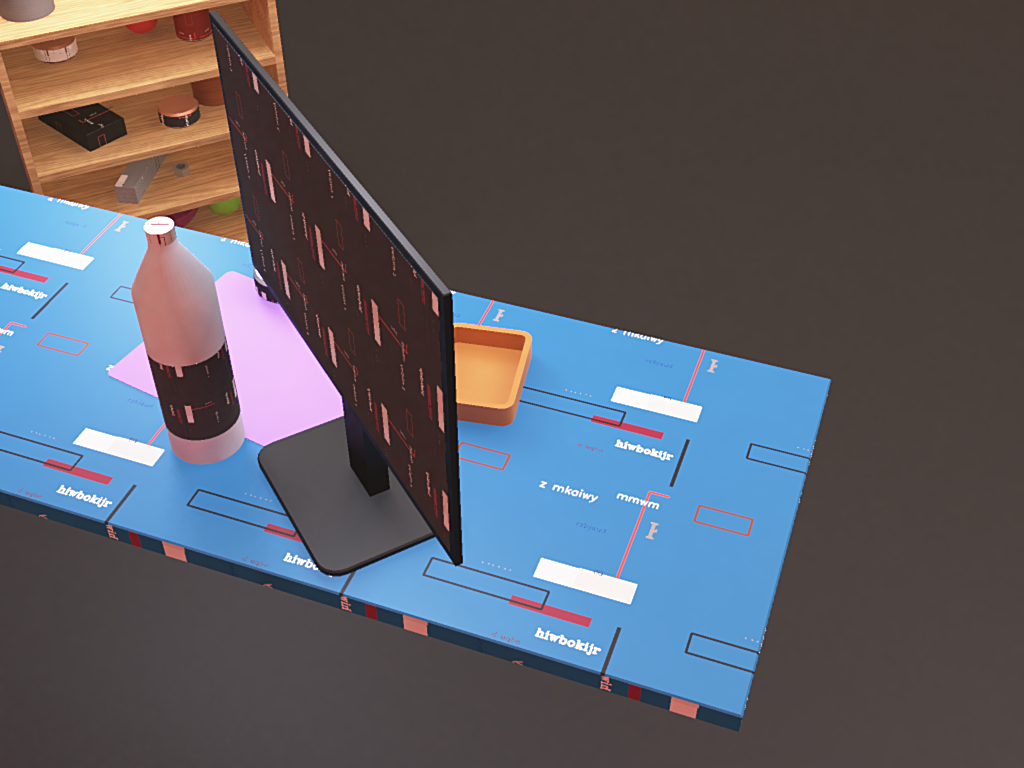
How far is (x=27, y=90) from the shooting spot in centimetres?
245.5

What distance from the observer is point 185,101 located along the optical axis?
2638 mm

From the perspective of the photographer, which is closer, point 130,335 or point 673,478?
point 673,478

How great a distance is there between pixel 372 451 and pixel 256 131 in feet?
1.187

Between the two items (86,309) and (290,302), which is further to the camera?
(86,309)

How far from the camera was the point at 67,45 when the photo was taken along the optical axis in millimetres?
2522

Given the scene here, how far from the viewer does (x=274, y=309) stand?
168.5 centimetres

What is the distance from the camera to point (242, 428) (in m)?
1.497

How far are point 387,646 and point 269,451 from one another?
0.841 meters

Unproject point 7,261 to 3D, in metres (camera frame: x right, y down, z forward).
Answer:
(-0.704, -0.171, 1.762)

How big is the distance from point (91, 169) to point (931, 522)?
179.9 centimetres

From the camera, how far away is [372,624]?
2260 millimetres

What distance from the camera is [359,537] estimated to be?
1384mm

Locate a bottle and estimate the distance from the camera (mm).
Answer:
(187, 348), 1357 mm

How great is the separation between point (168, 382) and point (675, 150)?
7.380ft

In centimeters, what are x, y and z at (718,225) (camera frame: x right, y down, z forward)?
(51.4, -39.5, 314.3)

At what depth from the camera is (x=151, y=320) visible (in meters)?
1.332

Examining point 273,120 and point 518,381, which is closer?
point 273,120

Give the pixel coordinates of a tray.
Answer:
(490, 372)
